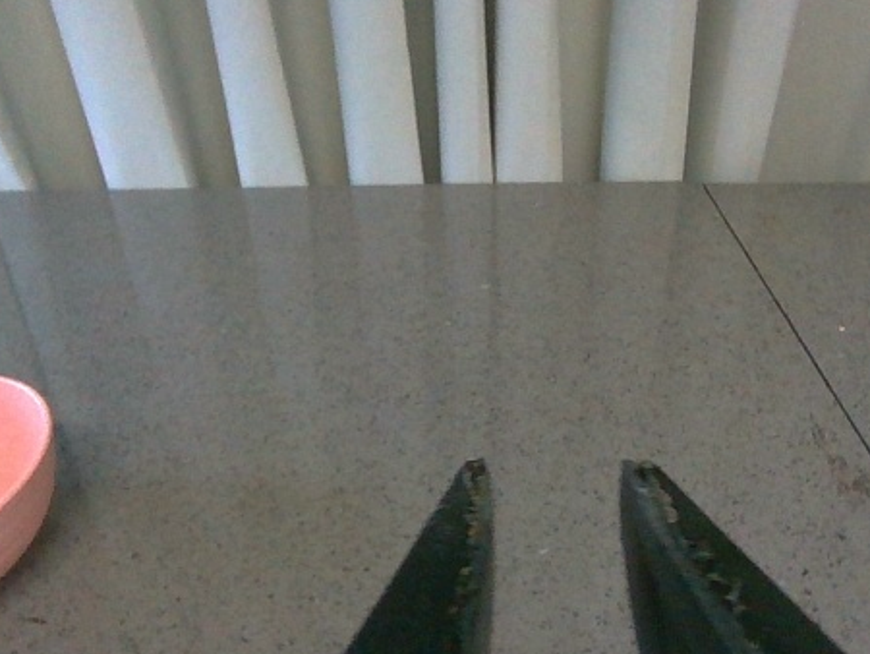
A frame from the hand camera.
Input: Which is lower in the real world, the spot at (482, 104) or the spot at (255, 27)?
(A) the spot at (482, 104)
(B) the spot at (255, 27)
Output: (A)
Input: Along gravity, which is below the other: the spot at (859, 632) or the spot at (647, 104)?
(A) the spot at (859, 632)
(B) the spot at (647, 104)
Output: (A)
